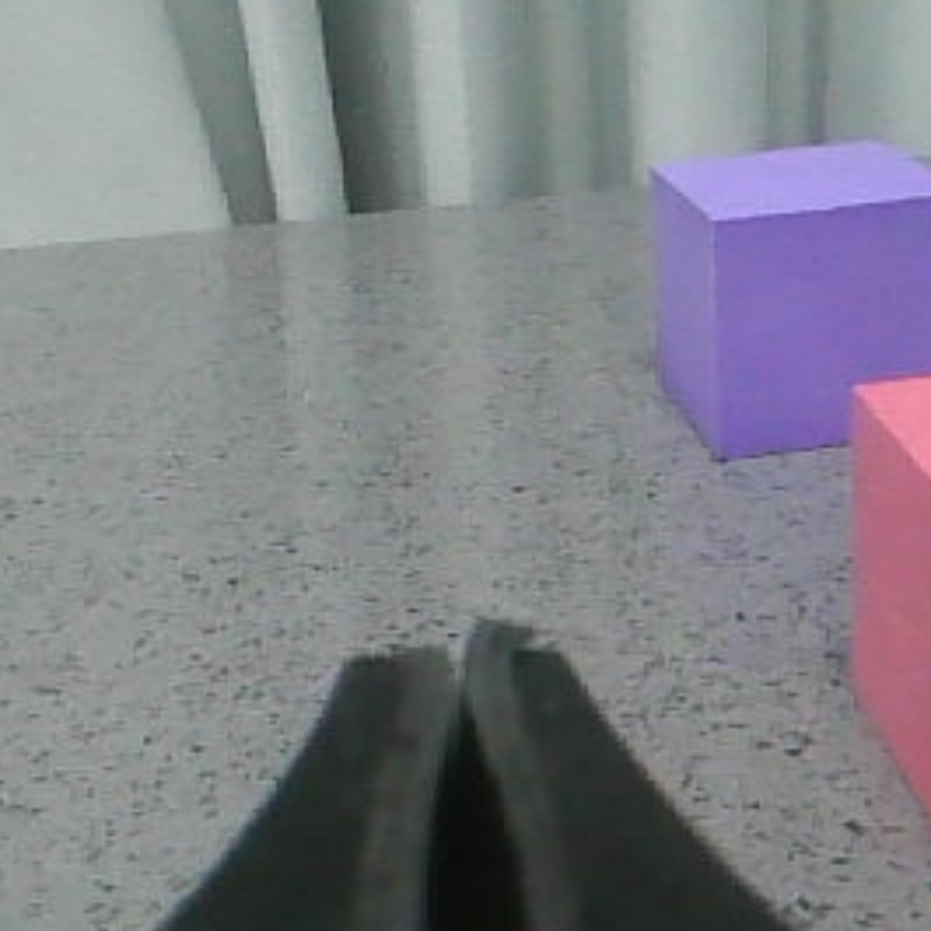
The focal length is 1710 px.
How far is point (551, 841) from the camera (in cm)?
8.9
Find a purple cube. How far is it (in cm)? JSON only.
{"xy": [810, 260], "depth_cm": 39.4}
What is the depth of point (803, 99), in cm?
69.8
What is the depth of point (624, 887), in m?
0.084
